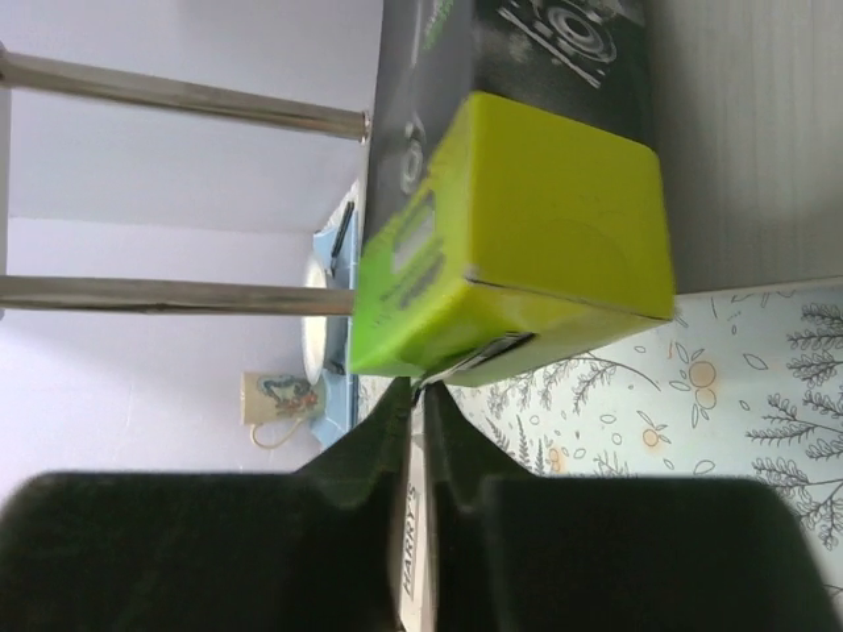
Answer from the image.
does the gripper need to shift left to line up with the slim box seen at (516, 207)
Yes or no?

No.

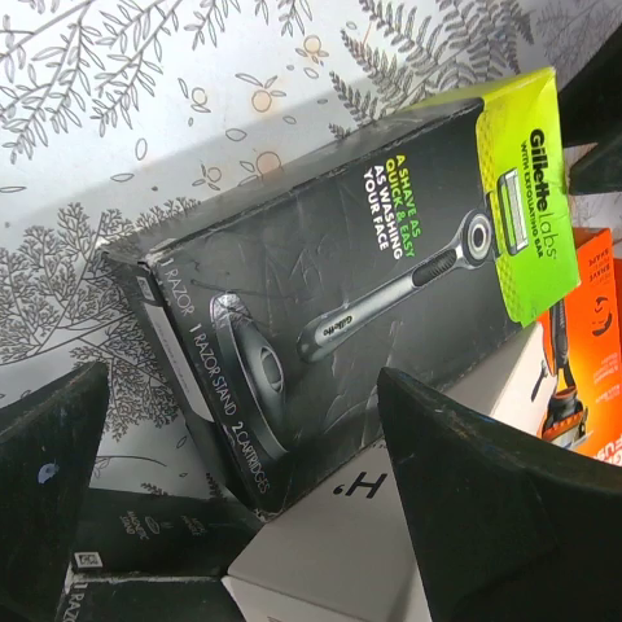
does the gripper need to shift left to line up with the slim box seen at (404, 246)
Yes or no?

No.

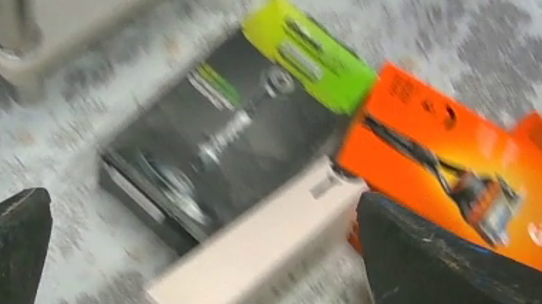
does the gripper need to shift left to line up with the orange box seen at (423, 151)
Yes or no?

No.

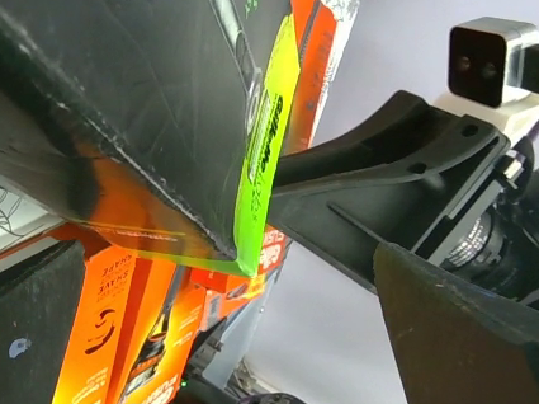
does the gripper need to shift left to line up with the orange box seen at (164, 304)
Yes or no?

Yes.

